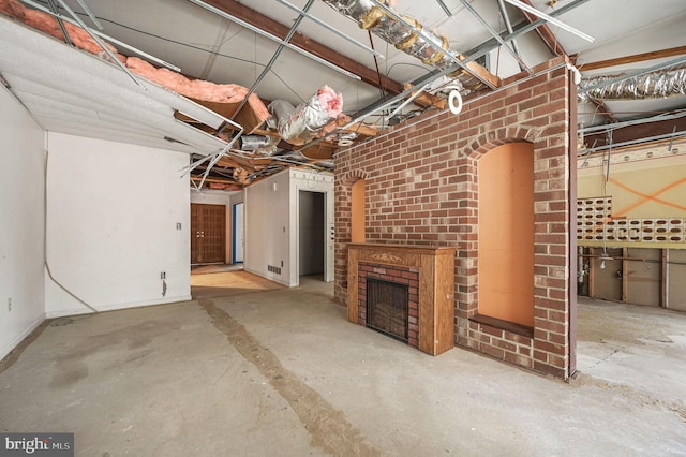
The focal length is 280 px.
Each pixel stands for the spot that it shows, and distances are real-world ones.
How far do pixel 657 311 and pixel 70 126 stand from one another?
8419mm

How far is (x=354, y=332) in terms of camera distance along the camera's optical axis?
3.19 meters

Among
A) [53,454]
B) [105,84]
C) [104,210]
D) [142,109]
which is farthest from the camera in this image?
[104,210]

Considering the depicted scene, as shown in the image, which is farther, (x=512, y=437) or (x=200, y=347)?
(x=200, y=347)

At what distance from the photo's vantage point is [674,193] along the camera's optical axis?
4.14 metres

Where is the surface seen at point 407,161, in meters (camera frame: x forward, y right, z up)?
(3.33, 0.77, 0.79)

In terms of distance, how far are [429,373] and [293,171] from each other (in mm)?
4737

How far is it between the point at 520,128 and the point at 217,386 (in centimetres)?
318

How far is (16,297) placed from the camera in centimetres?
292

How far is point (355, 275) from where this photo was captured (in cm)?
345

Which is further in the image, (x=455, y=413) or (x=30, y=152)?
(x=30, y=152)

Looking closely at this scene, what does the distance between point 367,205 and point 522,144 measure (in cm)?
195

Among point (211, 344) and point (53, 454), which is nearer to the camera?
point (53, 454)

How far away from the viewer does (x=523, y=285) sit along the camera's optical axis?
2.54m

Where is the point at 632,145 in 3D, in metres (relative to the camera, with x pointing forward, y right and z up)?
(4.44, 4.59, 1.32)

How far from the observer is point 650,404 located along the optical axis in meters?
1.87

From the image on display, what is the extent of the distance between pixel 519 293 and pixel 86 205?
18.4 feet

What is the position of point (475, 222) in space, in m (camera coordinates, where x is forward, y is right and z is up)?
(2.81, 1.33, 0.06)

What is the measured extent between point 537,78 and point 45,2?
3810 mm

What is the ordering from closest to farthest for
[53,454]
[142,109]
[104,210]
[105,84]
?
[53,454] → [105,84] → [142,109] → [104,210]

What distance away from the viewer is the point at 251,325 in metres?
3.41

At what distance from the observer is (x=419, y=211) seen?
3.20 m

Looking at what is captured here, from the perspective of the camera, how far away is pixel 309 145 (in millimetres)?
4074
